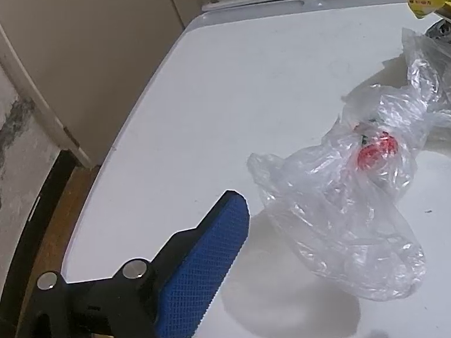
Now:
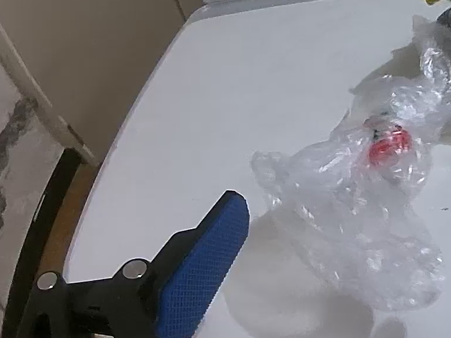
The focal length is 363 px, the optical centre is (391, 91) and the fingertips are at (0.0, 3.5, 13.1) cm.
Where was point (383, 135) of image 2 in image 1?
[371, 141]
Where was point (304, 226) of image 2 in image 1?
[296, 222]
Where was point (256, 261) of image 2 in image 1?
[251, 258]
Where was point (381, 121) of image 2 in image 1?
[370, 127]
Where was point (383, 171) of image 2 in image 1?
[370, 174]
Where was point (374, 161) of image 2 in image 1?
[362, 165]
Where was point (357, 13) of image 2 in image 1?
[351, 25]
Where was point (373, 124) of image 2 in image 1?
[361, 130]
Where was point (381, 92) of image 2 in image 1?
[370, 100]
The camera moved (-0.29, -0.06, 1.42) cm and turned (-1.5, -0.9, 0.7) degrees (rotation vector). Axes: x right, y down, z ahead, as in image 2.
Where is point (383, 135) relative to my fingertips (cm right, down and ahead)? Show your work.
Match in image 1: (371, 141)
Lens distortion: small
Without the rotation = (371, 141) rotated by (1.5, 0.9, -0.7) degrees = (377, 132)
Shift in x = 377 - 383 = -6 px, too small to triangulate
Depth by eye ~ 19.7 cm
Right of the camera = (x - centre x) * depth / focal length = (383 - 391) * 19.7 / 363 = -0.4 cm
Down from the camera = (y - centre y) * depth / focal length = (135 - 91) * 19.7 / 363 = 2.4 cm
Offset = (right, down, depth) - fingertips = (-0.4, 2.4, 19.7) - (0.0, 3.5, 13.1) = (-0.4, -1.1, 6.6) cm
If I closed now, would that point be between the fingertips? no
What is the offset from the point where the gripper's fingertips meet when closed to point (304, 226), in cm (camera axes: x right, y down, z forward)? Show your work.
Match in image 1: (296, 222)
Lens distortion: noticeable, but triangulation still works here
Without the rotation = (296, 222) rotated by (1.5, 0.9, -0.7) degrees = (304, 212)
Shift in y = 212 - 226 = -14 px
Pixels from centre = 212 - 91 = 121 px
Depth = (focal length * move down - pixels from centre * move ahead) / shift = (363 * (-0.06) - 121 * 1.42) / (-14) = (-21.78 - 171.82) / (-14) = -193.6 / (-14) = 13.8 cm
Right of the camera ~ -3.6 cm
Down from the camera ~ 5.5 cm
Offset = (right, down, depth) - fingertips = (-3.6, 5.5, 13.8) - (0.0, 3.5, 13.1) = (-3.6, 2.0, 0.7) cm
If I closed now, would that point be between the fingertips? no
